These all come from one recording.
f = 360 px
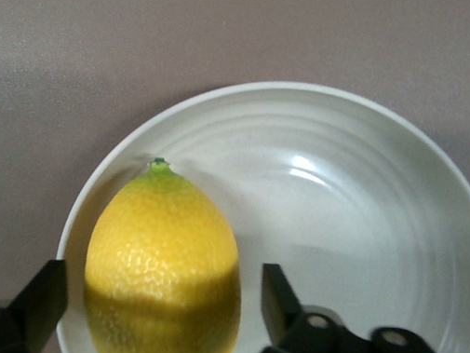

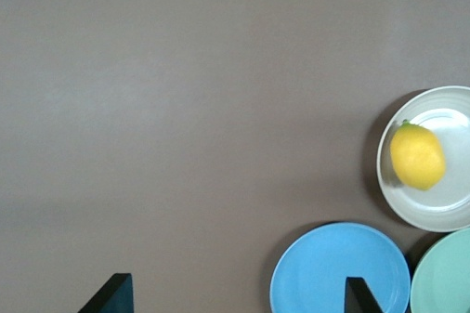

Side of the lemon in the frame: right.
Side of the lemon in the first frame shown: left.
